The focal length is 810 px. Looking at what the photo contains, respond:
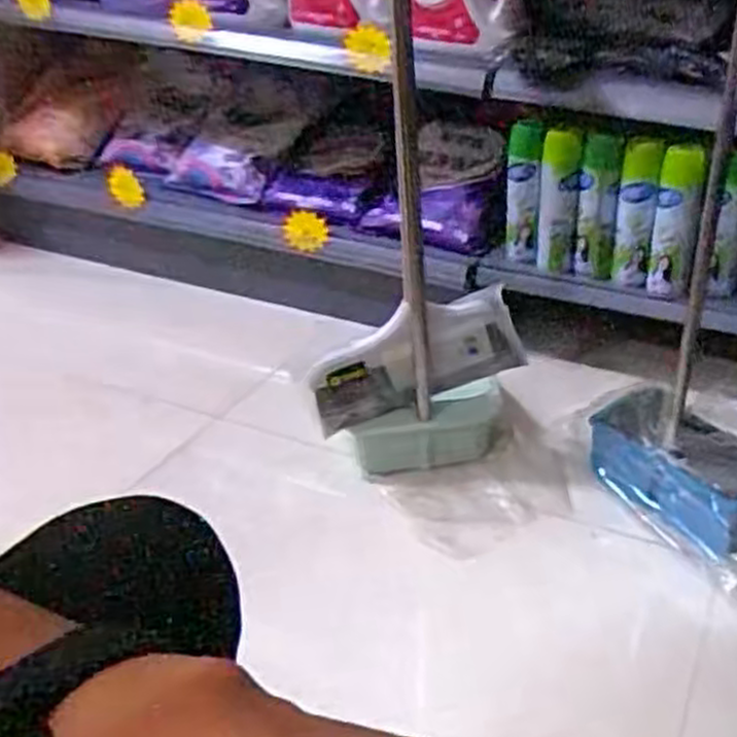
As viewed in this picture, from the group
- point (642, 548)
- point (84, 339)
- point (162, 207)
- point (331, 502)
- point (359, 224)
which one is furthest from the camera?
point (84, 339)

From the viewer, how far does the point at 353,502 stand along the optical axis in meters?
1.19

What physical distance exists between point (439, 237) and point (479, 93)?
0.852 feet

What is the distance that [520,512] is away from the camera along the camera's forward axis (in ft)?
3.75

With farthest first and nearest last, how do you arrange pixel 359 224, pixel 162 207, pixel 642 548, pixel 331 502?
pixel 162 207
pixel 359 224
pixel 331 502
pixel 642 548

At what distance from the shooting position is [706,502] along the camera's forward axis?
1002 mm

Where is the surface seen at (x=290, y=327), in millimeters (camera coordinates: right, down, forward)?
(-143, -84, 1749)

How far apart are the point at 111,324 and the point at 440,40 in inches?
39.68

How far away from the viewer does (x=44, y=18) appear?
5.370ft

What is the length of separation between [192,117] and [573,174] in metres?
0.90

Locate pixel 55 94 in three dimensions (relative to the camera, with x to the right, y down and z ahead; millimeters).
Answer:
(-609, -556, 1788)

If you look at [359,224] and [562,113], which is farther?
[359,224]

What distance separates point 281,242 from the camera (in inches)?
63.52

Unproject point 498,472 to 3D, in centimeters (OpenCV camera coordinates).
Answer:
(20.7, 16.0, 122.4)

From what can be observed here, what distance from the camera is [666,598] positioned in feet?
3.25

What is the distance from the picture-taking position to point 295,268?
163.9 cm

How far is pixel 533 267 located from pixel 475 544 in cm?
52.8

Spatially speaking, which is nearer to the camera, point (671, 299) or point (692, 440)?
point (692, 440)

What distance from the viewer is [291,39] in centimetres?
144.8

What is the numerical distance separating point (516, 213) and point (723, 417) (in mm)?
492

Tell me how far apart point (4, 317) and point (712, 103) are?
5.244 ft

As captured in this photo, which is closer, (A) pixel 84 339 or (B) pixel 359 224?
(B) pixel 359 224

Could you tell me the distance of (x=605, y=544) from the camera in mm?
1062
